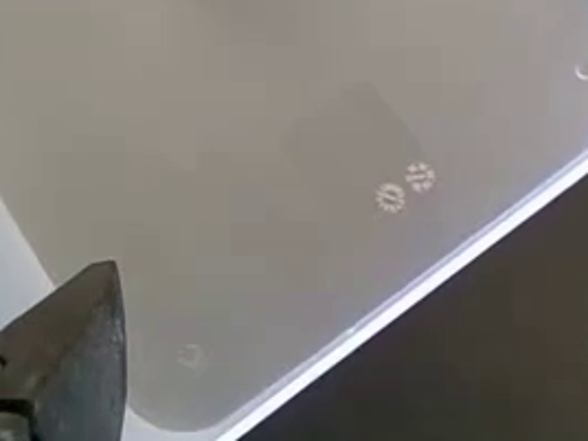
1. how far apart the spot at pixel (185, 358) and the spot at pixel (422, 132)
Give it in cm. A rough figure will do. Tell me briefly.
~9 centimetres
2. Find the distance between the spot at pixel (84, 253) and the spot at pixel (334, 198). Give it in cm. A rough figure will do. Answer in a sentence.
I get 7 centimetres.
3. What's the distance from my viewpoint to the spot at pixel (334, 198)? Give it in cm. A rough figure will do. Tell me briefly.
Close to 20 centimetres.
4. what is distance of the spot at pixel (426, 1) to the camera
Give it in cm. A rough figure will do. Tell me briefly.
22 centimetres or so.
